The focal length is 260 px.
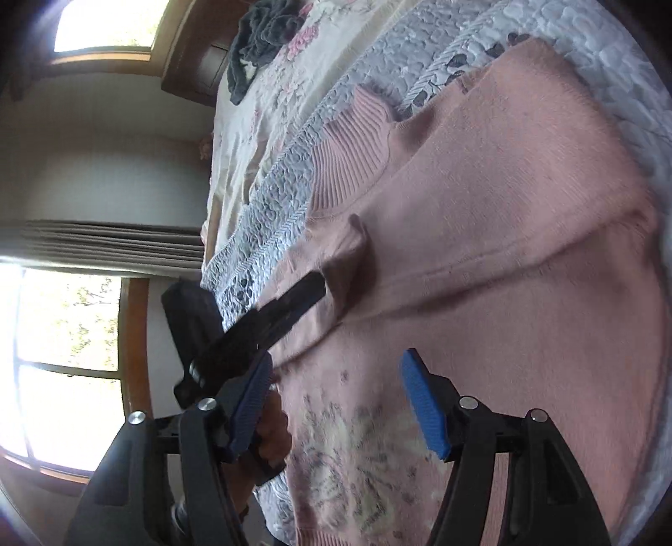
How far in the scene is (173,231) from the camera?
1.314 m

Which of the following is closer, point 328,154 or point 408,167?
point 408,167

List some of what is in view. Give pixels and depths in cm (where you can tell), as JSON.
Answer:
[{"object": "dark garment", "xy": [261, 38]}, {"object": "floral sheet", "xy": [273, 92], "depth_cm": 57.0}]

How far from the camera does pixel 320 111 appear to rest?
0.368m

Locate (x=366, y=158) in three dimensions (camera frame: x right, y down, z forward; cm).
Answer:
(3.4, -14.4, 26.7)

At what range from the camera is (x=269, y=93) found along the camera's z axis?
586mm

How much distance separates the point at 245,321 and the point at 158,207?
5.792ft

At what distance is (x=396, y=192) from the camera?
21.8 centimetres

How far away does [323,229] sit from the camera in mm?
329

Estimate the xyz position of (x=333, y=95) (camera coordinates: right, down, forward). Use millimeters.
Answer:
(-5, -310, 336)

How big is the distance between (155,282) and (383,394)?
1598mm

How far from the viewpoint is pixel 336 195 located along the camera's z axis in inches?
12.38

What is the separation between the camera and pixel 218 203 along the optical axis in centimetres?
83.0

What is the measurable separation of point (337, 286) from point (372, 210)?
8.2cm

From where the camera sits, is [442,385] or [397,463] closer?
[442,385]

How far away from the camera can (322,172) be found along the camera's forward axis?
35.5cm

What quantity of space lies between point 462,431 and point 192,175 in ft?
6.956

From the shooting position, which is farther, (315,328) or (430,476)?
(315,328)
